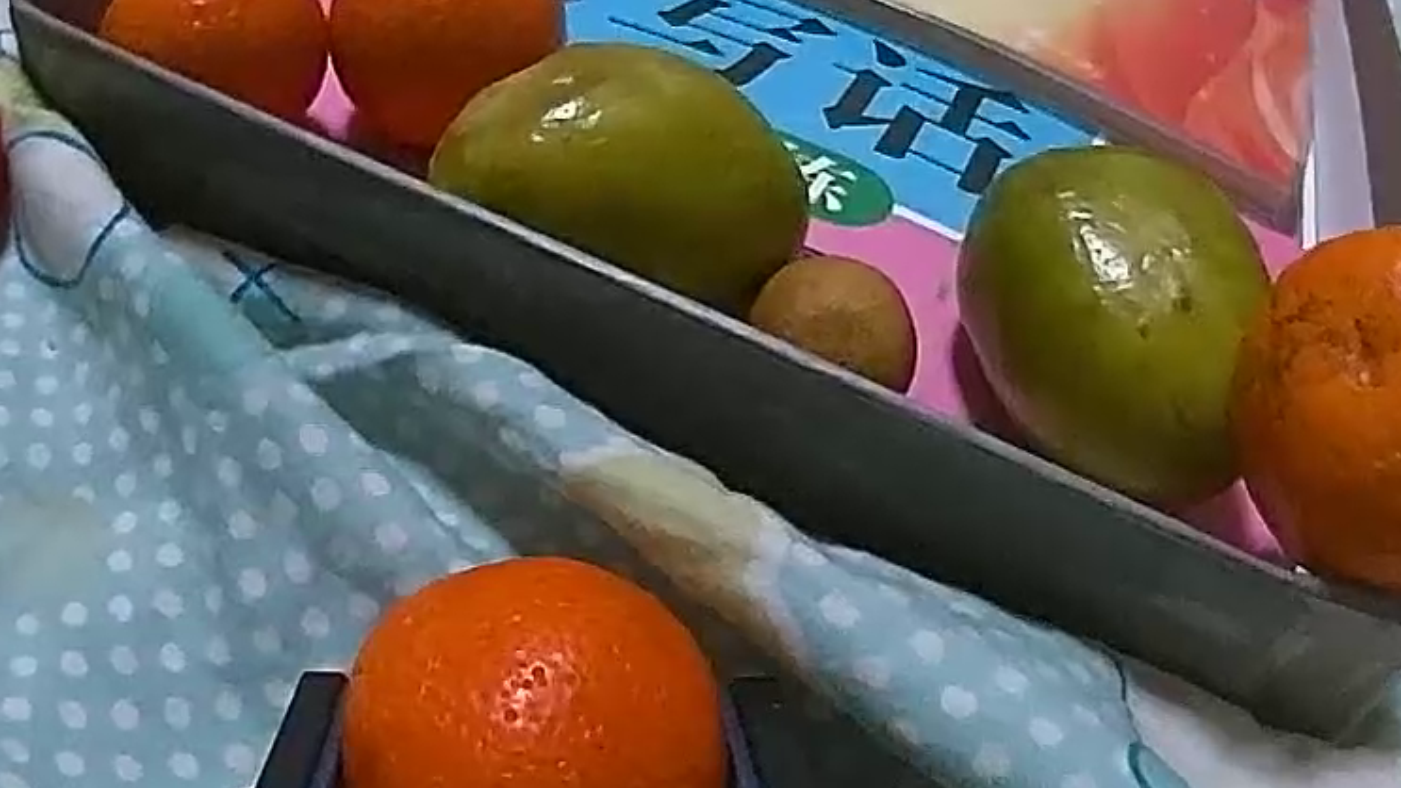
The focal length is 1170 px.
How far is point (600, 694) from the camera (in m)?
0.101
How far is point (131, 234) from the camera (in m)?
0.153
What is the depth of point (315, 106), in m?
0.198
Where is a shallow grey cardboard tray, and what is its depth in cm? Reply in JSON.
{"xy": [947, 492], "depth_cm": 12.3}
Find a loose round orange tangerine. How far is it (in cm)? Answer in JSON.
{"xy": [538, 755], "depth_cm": 9.7}
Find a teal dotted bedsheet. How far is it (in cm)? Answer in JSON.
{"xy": [191, 438], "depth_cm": 14.3}
